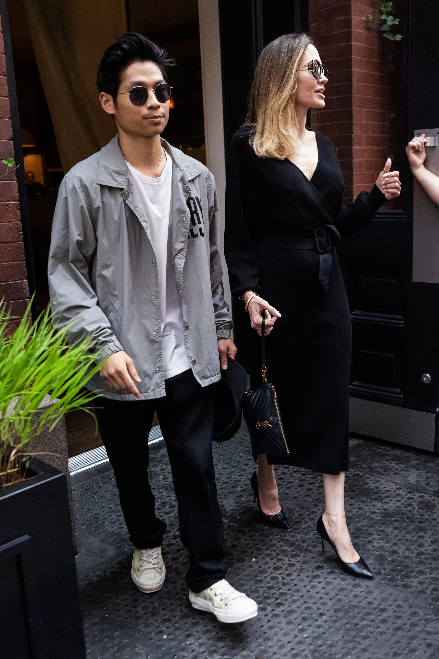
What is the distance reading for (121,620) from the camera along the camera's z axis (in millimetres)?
2219

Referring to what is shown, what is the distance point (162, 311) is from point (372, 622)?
125 centimetres

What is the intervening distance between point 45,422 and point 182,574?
79 centimetres

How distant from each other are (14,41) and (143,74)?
6.92 metres

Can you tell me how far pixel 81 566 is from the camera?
2546 mm

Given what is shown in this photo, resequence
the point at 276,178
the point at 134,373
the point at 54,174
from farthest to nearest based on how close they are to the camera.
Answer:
the point at 54,174 → the point at 276,178 → the point at 134,373

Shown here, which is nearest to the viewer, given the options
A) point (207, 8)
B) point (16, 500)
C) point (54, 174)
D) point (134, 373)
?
point (16, 500)

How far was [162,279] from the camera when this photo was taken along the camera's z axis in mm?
2106

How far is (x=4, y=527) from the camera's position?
1.26 m

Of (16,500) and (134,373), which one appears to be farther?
(134,373)

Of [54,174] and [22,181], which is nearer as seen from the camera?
[22,181]

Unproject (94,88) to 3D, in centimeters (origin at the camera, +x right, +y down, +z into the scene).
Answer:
(-97, -188, 494)

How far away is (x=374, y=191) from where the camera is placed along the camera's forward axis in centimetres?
263

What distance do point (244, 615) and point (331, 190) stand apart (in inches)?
60.0

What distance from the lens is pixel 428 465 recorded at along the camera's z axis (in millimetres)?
3280

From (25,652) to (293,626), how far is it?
1082 millimetres

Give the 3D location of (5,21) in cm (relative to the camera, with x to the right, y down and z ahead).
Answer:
(-84, -121, 249)

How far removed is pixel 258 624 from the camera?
7.09 ft

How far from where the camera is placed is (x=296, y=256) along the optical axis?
7.91 feet

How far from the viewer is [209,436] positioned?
218cm

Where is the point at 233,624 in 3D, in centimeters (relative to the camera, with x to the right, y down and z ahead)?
(5, 100, 217)

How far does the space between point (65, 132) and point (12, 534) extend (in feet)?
13.7

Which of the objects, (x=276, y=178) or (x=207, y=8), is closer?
(x=276, y=178)
